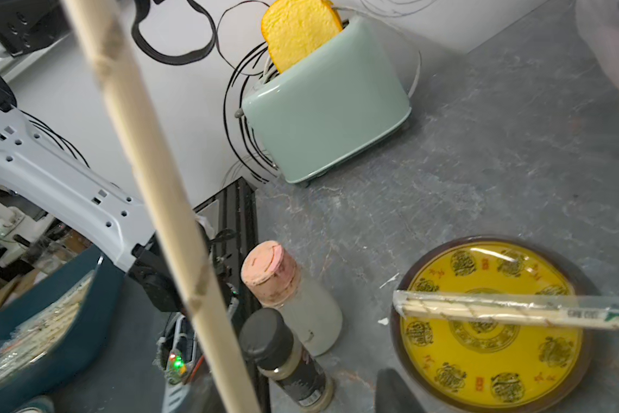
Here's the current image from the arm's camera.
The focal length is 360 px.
<question>Left/right offset of the yellow plate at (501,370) with respect to the end effector? (Unit: m) Just the number. Use signs: + is right.</question>
<answer>0.153</answer>
